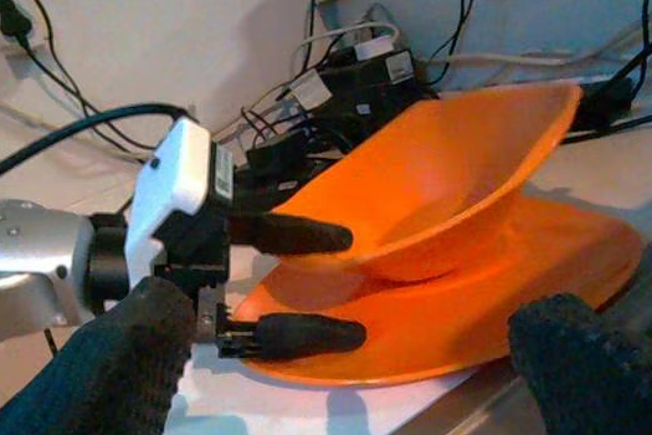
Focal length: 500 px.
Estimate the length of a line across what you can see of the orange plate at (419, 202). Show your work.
Actual size: about 16.0 cm
Endpoints: (326, 272), (574, 86)
Size in pixels = sqrt((574 - 326)^2 + (272 - 86)^2) = 310 px
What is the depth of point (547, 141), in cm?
22.6
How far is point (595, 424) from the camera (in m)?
0.074
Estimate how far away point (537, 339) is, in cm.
9.0
